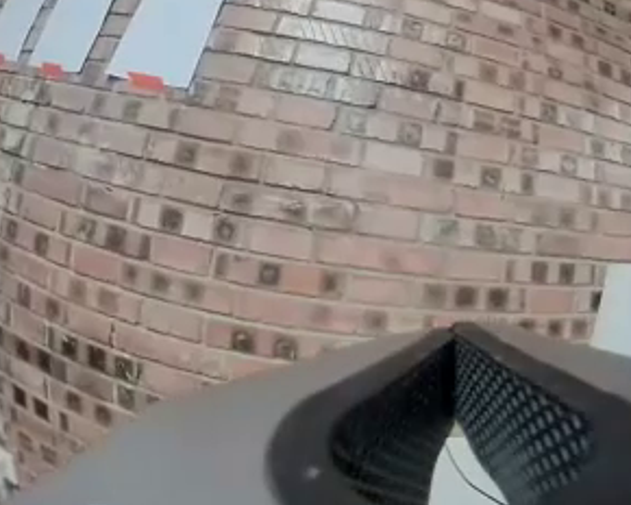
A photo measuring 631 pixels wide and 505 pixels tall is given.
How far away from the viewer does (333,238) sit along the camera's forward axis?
1.995ft

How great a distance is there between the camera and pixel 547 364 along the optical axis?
71 mm

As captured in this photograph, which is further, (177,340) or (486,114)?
(177,340)

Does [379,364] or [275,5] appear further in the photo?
[275,5]

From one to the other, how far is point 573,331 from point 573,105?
1.733 ft

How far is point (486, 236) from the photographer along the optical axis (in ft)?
1.889

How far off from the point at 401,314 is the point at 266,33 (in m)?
0.617

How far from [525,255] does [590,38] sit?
619mm

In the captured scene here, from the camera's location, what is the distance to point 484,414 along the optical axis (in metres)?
0.089

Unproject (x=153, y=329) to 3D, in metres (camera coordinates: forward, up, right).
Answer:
(0.656, -0.150, -0.306)

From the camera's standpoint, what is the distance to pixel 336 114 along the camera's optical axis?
0.594 meters

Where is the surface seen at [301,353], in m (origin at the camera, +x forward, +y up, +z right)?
(0.625, -0.182, -0.030)

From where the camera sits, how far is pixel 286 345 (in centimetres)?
62.9

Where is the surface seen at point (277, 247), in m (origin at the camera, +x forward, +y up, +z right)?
(0.619, 0.009, -0.068)

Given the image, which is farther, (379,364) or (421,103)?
(421,103)

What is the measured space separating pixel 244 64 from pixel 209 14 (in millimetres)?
156

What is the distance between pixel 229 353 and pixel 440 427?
58.5cm

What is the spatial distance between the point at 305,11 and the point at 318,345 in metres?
0.659

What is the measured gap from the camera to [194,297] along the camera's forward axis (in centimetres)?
64.2

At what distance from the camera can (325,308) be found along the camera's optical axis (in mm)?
617

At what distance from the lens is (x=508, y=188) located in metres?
0.564
